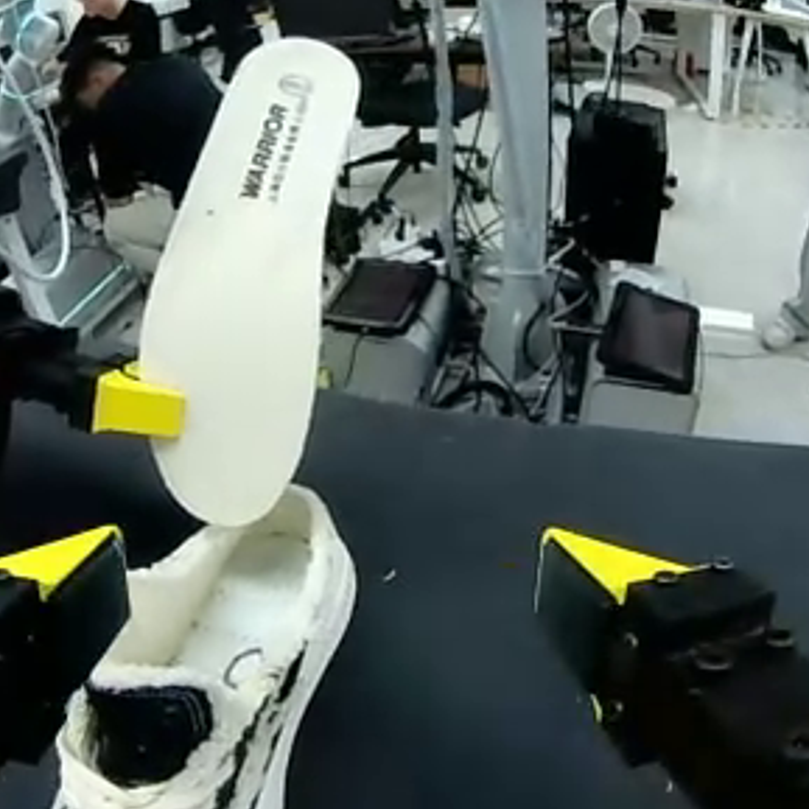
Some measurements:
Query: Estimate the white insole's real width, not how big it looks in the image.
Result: roughly 0.080m
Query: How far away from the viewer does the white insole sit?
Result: roughly 0.267m
